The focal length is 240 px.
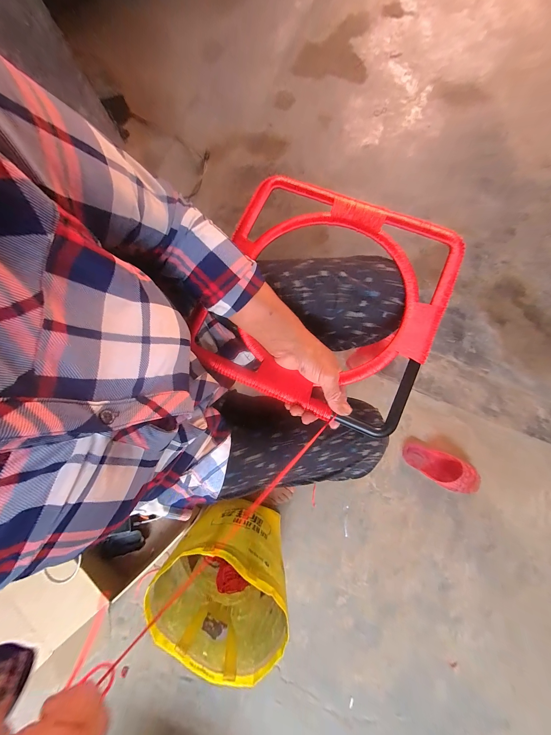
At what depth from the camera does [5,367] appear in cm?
14.7

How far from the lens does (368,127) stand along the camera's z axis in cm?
99.2

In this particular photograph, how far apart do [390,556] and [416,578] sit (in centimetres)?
8.6

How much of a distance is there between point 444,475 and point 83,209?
0.921 meters

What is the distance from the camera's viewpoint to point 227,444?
34.5 cm

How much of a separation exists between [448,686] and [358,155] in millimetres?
1752

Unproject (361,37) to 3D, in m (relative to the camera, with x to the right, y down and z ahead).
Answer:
(0.378, -1.447, 1.062)

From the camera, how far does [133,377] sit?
0.230m

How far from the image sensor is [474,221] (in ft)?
3.005

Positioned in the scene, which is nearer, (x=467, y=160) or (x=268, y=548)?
(x=268, y=548)

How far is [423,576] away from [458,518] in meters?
0.193

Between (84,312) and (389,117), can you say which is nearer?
(84,312)

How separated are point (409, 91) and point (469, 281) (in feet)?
2.996

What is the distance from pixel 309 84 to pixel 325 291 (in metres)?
1.269

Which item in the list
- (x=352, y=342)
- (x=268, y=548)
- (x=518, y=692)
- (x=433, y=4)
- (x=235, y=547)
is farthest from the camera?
(x=433, y=4)

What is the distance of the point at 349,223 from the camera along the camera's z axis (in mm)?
379

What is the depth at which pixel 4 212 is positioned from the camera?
132 mm

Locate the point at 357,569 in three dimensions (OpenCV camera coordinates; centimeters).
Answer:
(23.1, 57.3, 68.7)

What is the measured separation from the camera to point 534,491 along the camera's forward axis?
0.714 m

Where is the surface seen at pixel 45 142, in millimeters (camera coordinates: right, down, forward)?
(-145, -142, 153)

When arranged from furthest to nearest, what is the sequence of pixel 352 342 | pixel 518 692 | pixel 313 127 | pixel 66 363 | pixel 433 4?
1. pixel 433 4
2. pixel 313 127
3. pixel 518 692
4. pixel 352 342
5. pixel 66 363

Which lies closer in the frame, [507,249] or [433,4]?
[507,249]

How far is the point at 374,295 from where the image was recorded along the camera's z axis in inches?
13.82
